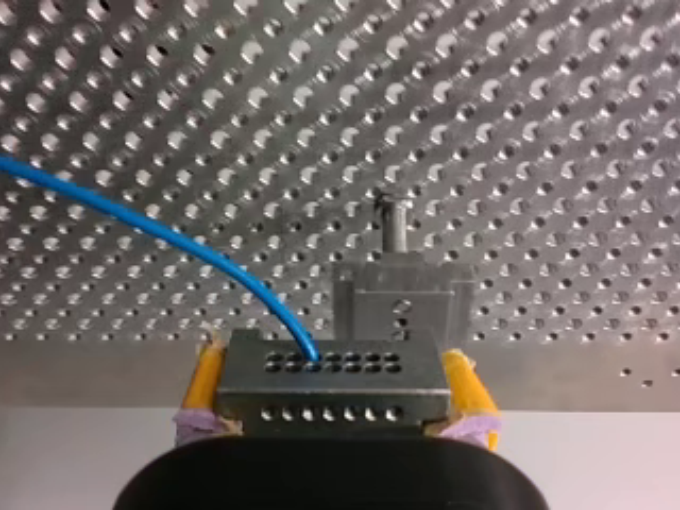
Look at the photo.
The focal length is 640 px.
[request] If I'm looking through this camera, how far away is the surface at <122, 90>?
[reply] 27.3 cm
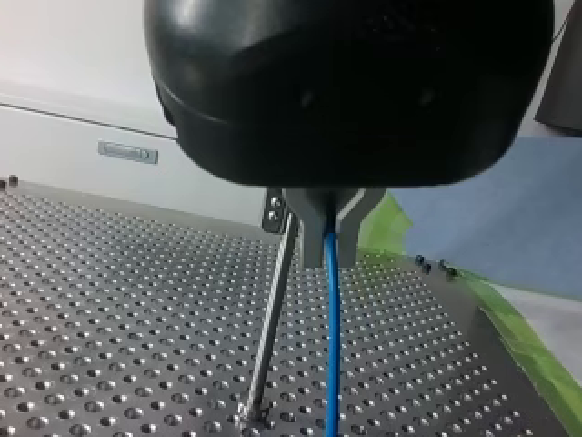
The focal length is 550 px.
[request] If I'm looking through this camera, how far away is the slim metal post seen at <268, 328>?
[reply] 28.7 cm
